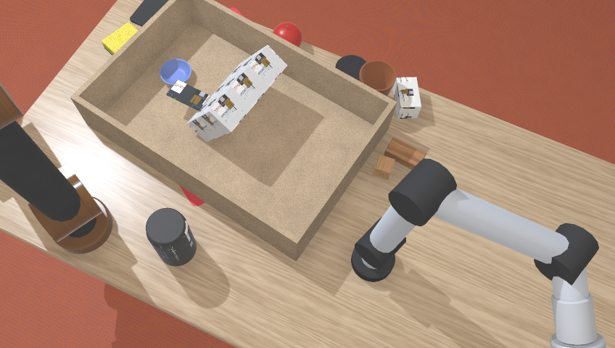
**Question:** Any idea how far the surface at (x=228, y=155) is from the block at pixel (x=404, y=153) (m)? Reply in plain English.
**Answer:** Roughly 0.4 m in a straight line.

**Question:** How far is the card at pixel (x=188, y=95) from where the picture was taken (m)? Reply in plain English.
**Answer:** I'd estimate 1.3 m.

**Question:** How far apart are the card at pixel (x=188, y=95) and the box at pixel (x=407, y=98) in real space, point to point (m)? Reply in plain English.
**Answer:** The distance is about 0.5 m.

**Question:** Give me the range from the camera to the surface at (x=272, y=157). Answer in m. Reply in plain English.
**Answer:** 1.3 m or so.

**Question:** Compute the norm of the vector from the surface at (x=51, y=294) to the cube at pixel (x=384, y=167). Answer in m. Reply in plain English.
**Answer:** ~1.2 m

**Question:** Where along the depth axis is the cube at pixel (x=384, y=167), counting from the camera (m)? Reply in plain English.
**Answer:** Somewhere near 1.3 m.

